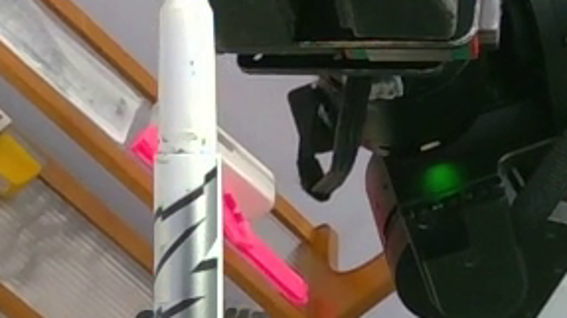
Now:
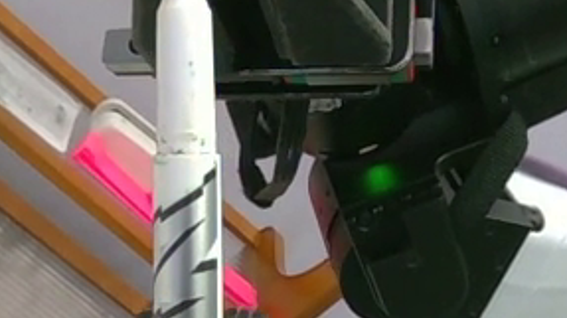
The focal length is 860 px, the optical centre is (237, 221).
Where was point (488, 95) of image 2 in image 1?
moved
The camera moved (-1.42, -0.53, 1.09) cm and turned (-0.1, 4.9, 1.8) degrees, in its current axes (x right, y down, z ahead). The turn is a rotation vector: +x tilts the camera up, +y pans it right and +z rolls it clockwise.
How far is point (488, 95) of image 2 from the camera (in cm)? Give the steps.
In image 1: it moved, so can't triangulate
Depth by eye: about 28.8 cm
